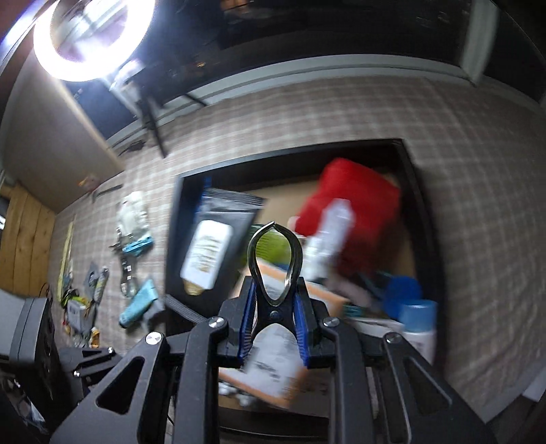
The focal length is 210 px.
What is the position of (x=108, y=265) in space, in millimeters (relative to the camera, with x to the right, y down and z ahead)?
(-330, 76, 323)

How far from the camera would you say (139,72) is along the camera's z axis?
0.22 metres

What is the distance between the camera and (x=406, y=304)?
0.562 feet

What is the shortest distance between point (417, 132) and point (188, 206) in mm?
372

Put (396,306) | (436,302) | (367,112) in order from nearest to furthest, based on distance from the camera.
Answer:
(436,302) → (396,306) → (367,112)

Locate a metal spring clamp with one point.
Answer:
(275,266)

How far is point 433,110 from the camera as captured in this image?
257 mm

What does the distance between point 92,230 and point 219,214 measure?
41.4 centimetres

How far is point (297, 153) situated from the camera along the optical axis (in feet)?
0.78

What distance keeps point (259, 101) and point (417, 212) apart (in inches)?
12.96

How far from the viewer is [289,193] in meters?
0.27

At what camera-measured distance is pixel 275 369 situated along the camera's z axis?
13.4 cm

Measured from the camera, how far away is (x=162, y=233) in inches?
12.04

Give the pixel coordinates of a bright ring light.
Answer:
[96,34]

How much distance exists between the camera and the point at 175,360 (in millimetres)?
62

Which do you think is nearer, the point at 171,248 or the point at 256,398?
the point at 256,398

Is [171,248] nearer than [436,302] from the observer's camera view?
No

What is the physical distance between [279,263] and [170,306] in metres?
0.14

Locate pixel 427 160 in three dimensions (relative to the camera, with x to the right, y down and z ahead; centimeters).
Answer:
(22.7, -9.9, 23.7)
